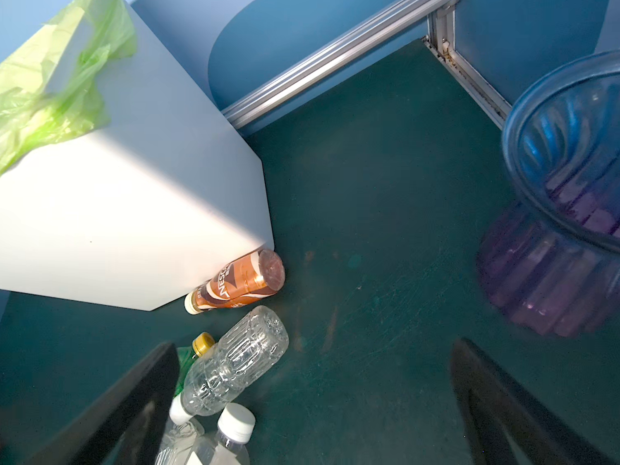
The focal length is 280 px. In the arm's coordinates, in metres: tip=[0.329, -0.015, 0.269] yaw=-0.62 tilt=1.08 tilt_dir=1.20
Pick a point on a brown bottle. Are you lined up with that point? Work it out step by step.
Brown bottle: pixel (250, 279)
Going straight down, the gripper lands at: (405, 374)
Error right in the picture ≈ -0.166 m
Error up in the picture ≈ 0.100 m
Picture right, in the arm's axes = (cos(yaw), sin(yaw)) = (cos(-0.62), sin(-0.62)) = (0.814, -0.581)
Picture up, in the arm's axes = (-sin(yaw), cos(yaw)) = (0.581, 0.814)
Move = error right × picture right + error up × picture up = -0.166 × (0.814, -0.581) + 0.100 × (0.581, 0.814) = (-0.077, 0.178) m
Goal = tip + move = (0.329, -0.015) + (-0.077, 0.178) = (0.252, 0.163) m
Length of the move = √((-0.077)² + 0.178²) = 0.194 m
Lined up (within 0.02 m)? 0.194 ≥ 0.02, so no
